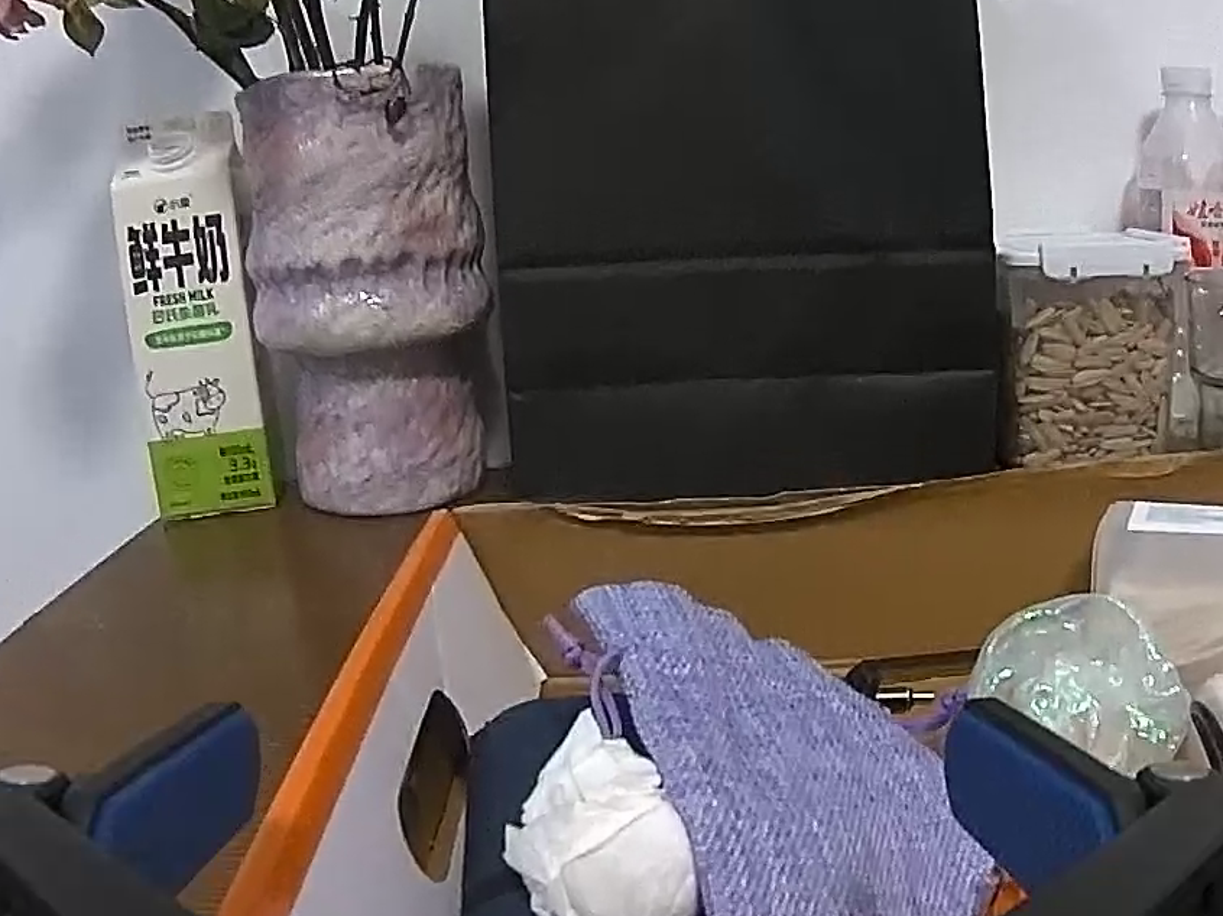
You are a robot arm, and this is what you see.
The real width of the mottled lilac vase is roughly 13 centimetres.
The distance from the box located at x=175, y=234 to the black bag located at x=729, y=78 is 32 centimetres.
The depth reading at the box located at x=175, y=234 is 57 centimetres.
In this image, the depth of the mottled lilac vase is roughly 54 centimetres.
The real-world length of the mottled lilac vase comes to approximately 24 centimetres.
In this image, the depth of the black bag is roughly 52 centimetres.
